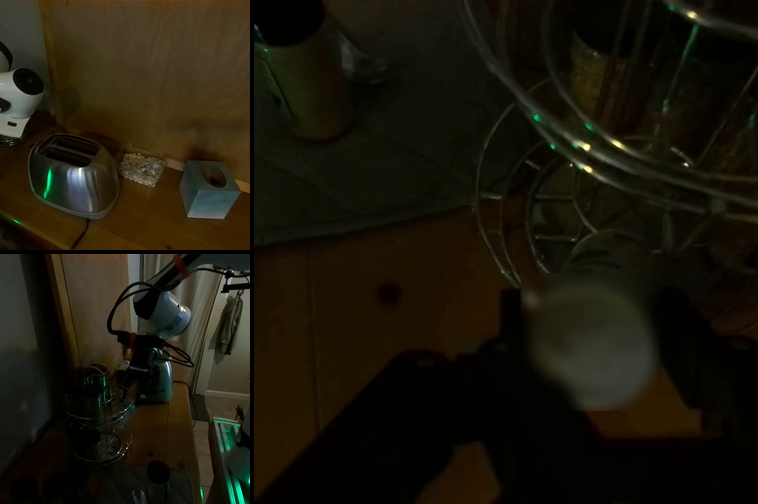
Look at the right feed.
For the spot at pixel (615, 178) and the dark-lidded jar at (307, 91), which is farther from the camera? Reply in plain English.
It would be the dark-lidded jar at (307, 91).

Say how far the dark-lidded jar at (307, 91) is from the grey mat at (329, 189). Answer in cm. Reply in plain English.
Approximately 5.7 cm.

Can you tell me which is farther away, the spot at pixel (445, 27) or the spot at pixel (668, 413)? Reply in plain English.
The spot at pixel (445, 27), it's more distant.

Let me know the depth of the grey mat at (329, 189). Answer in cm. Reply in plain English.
Estimated at 30.8 cm.

